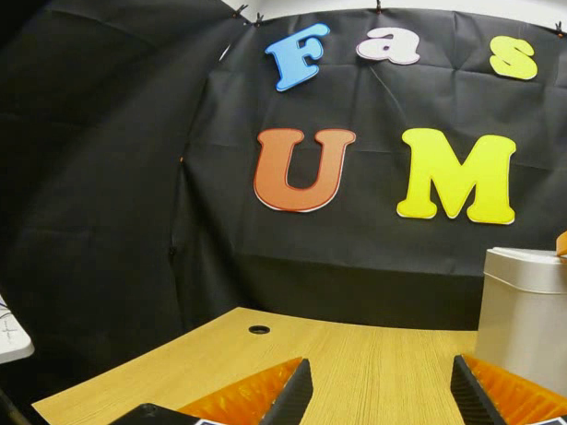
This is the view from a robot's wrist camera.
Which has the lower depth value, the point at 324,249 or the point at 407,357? the point at 407,357
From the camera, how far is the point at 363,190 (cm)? 81.9 cm
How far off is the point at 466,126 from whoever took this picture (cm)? 75.3 cm
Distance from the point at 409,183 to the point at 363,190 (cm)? 13.5 cm
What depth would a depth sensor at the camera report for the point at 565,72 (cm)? 62.7 cm
